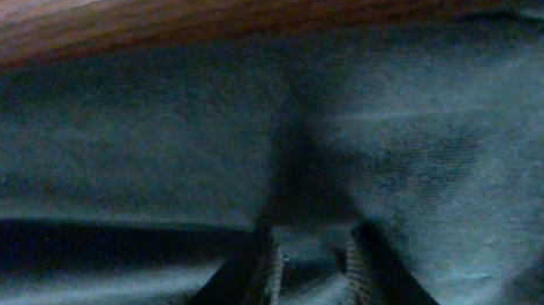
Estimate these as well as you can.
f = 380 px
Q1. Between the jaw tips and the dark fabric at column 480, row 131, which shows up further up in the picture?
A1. The dark fabric at column 480, row 131.

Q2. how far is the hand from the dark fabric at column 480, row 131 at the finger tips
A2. About 4.9 cm.

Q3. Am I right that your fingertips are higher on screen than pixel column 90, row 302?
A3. Yes.

